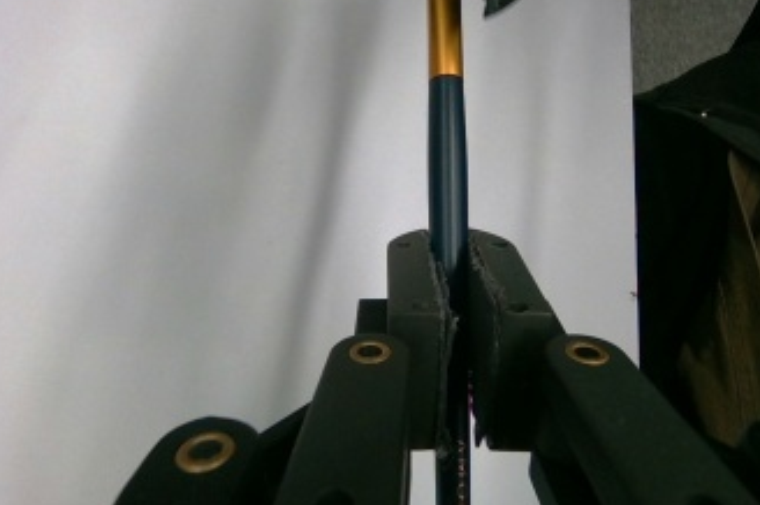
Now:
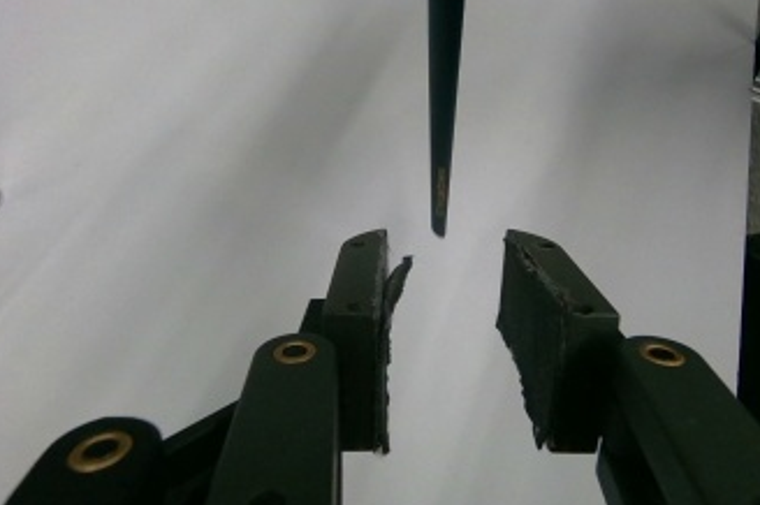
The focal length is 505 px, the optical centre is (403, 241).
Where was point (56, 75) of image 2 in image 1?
out of view
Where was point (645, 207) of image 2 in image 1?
[529, 88]
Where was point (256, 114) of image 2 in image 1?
[97, 79]
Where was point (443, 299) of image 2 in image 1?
[336, 233]
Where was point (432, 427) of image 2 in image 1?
hidden
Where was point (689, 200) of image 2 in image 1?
[573, 70]
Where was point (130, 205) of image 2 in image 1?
out of view
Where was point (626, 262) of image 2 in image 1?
[516, 151]
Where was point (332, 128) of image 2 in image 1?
[185, 76]
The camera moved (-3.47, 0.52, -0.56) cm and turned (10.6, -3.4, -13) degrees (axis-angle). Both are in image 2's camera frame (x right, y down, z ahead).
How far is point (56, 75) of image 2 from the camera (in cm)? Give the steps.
Match in image 1: out of view, so can't triangulate
Depth ~ 24.8 cm
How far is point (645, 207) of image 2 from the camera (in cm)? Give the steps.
Match in image 1: (529, 88)
Lens distortion: small
With the camera's turn undone = (529, 88) rotated by (-10.6, 3.4, 13) degrees = (577, 218)
Disparity in x = 577 - 645 = -68 px
Pixels from centre = 577 - 403 = 174 px
Depth = (focal length * move right - pixels from centre * move ahead) / disparity = (505 * (-3.47) - 174 * (-0.56)) / (-68) = (-1752.35 - (-97.44)) / (-68) = -1654.91 / (-68) = 24.3 cm
